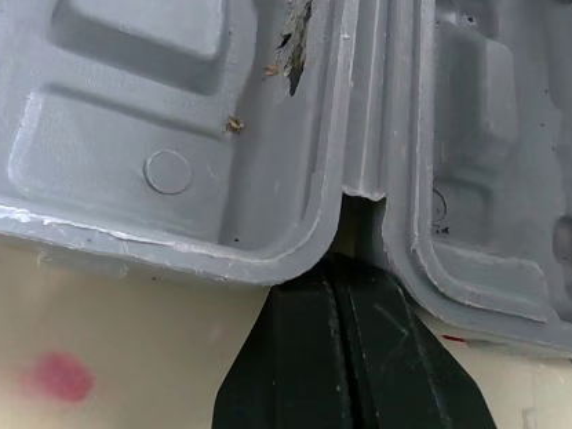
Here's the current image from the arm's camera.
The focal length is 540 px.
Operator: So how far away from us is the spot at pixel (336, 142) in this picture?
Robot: The spot at pixel (336, 142) is at a depth of 0.083 m.
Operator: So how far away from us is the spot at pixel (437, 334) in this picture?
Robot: From where the picture was taken, the spot at pixel (437, 334) is about 0.088 m away.
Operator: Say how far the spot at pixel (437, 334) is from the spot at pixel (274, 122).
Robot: The spot at pixel (437, 334) and the spot at pixel (274, 122) sit about 0.045 m from each other.
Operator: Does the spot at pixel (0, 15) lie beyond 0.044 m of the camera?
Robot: yes
